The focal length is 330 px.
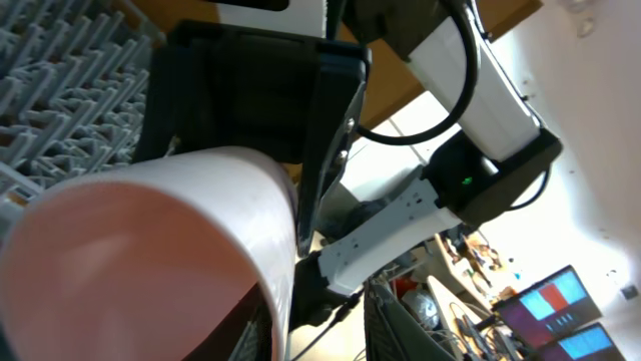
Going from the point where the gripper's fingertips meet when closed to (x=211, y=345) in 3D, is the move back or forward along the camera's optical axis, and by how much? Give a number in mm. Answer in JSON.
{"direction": "back", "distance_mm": 35}

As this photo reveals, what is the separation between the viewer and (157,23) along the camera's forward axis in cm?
68.1

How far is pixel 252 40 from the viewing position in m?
0.15

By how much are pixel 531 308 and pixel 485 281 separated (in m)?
1.47

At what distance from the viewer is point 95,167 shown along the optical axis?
0.45 metres

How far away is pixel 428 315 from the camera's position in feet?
8.35

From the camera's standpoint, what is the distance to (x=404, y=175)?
268.1 centimetres

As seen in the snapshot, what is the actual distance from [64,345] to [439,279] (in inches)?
108.94

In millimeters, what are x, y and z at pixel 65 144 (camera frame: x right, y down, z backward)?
(-344, -49, -433)

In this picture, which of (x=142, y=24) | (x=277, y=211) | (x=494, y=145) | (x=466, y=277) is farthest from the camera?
(x=466, y=277)

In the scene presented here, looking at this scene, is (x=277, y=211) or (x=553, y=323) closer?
(x=277, y=211)

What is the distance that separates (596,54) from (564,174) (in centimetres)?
90.8

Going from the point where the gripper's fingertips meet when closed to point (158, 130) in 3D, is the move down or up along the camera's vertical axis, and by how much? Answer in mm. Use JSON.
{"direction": "up", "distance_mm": 55}

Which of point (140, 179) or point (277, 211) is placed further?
point (277, 211)

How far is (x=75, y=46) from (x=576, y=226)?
3489mm

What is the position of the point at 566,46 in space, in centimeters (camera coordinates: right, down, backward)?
(169.4, -92.8, -222.2)

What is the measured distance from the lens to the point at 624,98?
2309mm

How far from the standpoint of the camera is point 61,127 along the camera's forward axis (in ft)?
1.41

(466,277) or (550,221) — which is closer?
(466,277)

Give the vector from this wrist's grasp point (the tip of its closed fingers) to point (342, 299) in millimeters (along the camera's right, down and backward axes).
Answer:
(31, 138, -377)

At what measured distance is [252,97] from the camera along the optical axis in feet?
0.53

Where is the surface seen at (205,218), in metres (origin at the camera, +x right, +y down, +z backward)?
(-0.024, 0.008, -0.067)

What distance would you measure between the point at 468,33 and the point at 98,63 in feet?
1.88

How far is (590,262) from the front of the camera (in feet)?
9.47

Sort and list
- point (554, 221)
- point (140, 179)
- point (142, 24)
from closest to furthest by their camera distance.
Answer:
point (140, 179) → point (142, 24) → point (554, 221)

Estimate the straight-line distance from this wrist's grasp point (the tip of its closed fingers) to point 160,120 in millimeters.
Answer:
100
